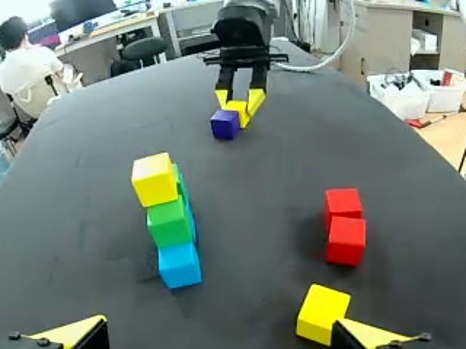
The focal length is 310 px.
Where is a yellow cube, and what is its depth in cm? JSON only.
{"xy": [325, 306], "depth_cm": 19.7}
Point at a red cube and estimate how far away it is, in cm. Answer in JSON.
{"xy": [347, 231], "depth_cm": 23.9}
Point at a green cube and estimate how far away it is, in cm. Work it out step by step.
Position in the image: (166, 218)
Edges: (161, 203), (178, 243)
Apparent span = √((178 − 161)² + (243 − 203)²) = 43 px
Actual span ≈ 3.6 cm
Depth = focal length × actual span / apparent span = 310 × 3.6 / 43 = 26.0 cm
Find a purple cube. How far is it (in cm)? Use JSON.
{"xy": [224, 122], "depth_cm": 40.2}
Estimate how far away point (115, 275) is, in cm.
28.4
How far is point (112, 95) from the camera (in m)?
0.65
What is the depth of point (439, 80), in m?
1.68
